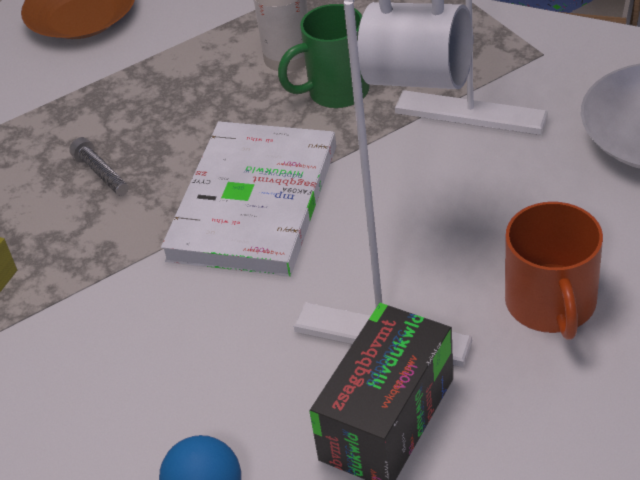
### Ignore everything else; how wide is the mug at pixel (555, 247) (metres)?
0.082 metres

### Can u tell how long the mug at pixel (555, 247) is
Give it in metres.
0.116 metres

